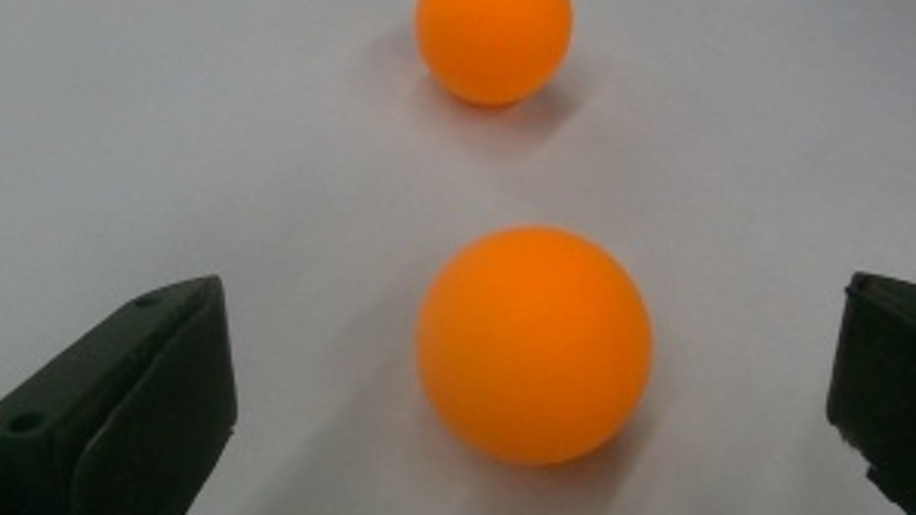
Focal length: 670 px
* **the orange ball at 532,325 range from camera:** 100 millimetres.
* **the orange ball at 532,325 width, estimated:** 37 millimetres.
